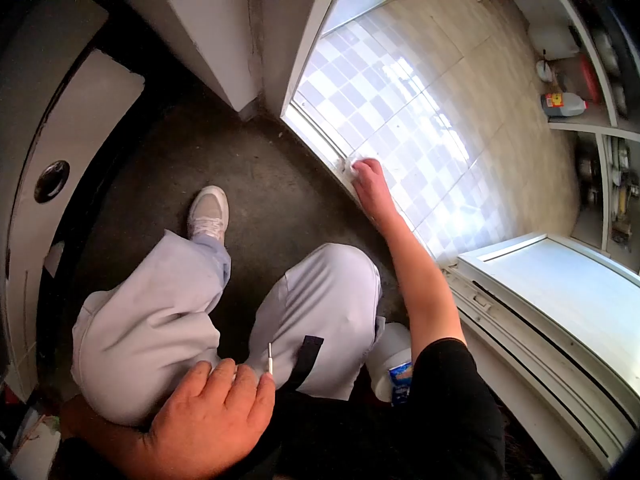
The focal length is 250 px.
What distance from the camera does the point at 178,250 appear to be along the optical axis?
0.30 meters

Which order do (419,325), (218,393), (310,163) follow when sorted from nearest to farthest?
(218,393) < (419,325) < (310,163)

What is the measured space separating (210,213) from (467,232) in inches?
32.26

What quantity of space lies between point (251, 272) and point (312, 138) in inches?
15.01

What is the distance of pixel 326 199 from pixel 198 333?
47.5 centimetres

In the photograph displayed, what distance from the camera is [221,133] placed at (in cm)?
52.6

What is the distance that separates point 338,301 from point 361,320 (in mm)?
51

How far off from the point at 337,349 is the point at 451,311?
18.9 cm

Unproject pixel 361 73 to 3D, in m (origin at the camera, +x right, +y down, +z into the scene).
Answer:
(0.117, -0.451, 0.552)

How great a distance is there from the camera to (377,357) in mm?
670

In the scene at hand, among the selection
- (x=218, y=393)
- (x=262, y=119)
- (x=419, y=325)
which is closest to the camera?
(x=218, y=393)

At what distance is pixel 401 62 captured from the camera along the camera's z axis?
558mm

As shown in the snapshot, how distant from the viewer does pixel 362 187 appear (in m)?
0.54

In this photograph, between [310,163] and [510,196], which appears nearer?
[310,163]

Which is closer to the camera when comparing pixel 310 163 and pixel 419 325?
pixel 419 325

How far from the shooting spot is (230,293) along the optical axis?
66.7 centimetres

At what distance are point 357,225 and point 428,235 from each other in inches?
9.62

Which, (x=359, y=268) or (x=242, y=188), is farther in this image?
(x=242, y=188)

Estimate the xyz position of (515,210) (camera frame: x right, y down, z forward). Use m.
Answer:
(0.853, -0.128, 0.823)

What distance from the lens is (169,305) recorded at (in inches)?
8.20

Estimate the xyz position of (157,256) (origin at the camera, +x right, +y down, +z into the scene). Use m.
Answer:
(-0.198, 0.020, 0.255)

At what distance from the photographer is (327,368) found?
13.37 inches

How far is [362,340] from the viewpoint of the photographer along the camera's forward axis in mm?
366
